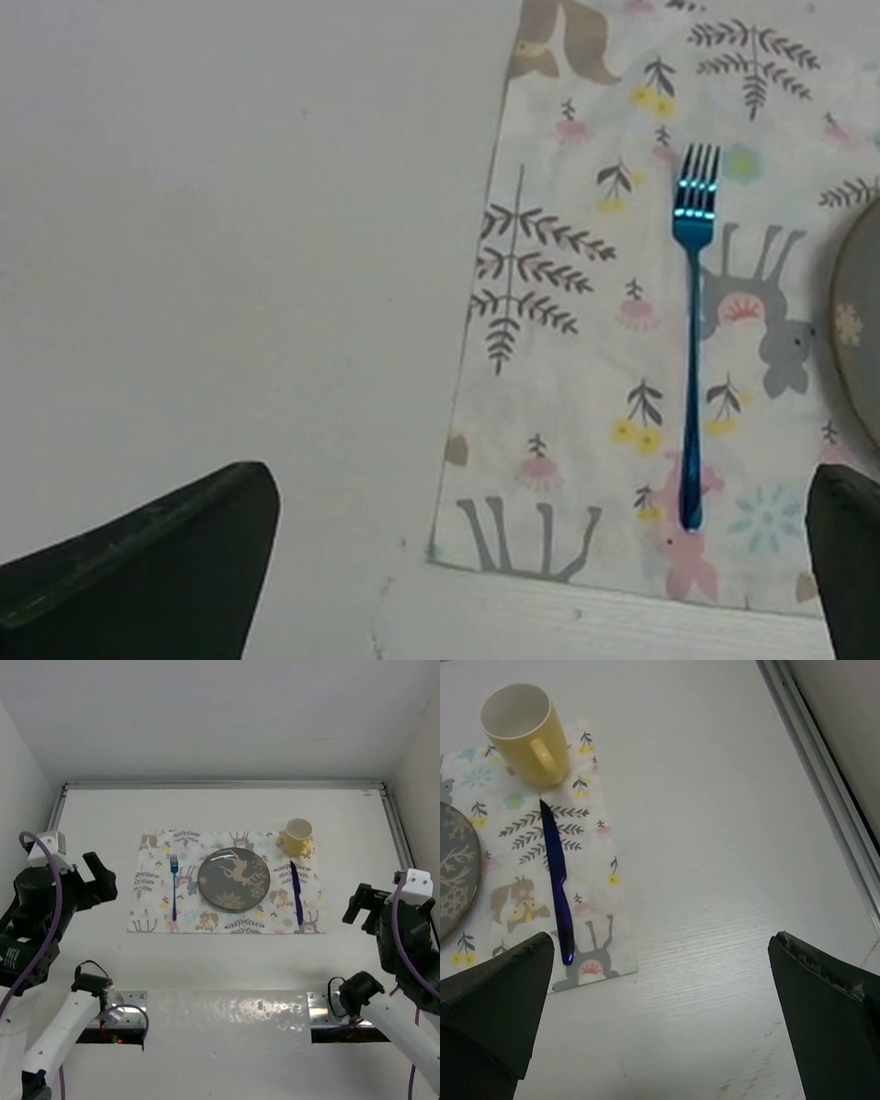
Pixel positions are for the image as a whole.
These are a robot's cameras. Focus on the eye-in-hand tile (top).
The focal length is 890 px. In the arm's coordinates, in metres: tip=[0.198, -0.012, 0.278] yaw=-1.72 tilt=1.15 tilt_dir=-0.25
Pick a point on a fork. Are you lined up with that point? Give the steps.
Fork: at (694, 337)
Going straight down, the gripper lands at: (428, 565)
Gap right in the picture ≈ 0.136 m
Gap up in the picture ≈ 0.122 m
Picture right, in the arm's axes = (cos(yaw), sin(yaw)) = (cos(-1.72), sin(-1.72)) = (-0.149, -0.989)
Picture up, in the arm's axes = (-sin(yaw), cos(yaw)) = (0.989, -0.149)
Move = gap right * picture right + gap up * picture up = 0.136 * (-0.149, -0.989) + 0.122 * (0.989, -0.149) = (0.100, -0.153) m
New position = tip + move = (0.198, -0.012) + (0.100, -0.153) = (0.298, -0.165) m
Distance to move = sqrt(0.100^2 + (-0.153)^2) = 0.183 m
Lined up (within 0.02 m)? 0.183 >= 0.02, so no
